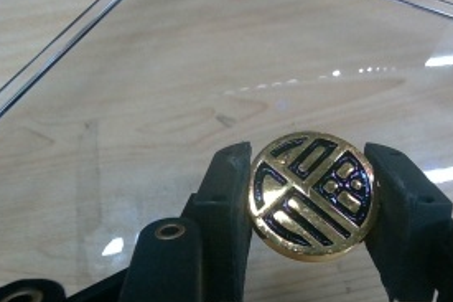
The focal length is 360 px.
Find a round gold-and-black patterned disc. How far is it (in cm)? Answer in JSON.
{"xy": [313, 203], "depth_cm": 8.9}
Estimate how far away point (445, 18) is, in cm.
20.8
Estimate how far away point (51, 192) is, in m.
0.152
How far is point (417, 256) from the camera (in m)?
0.076
